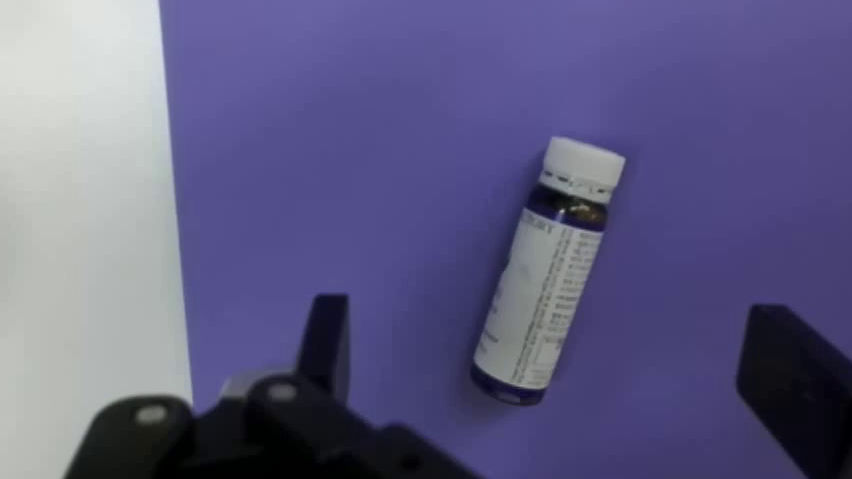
Estimate the camera-relative 3D coordinates of the vial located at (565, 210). Units: centimeters. Axes: x right, y down, z forward. Answer: [4.4, -0.9, 20.9]
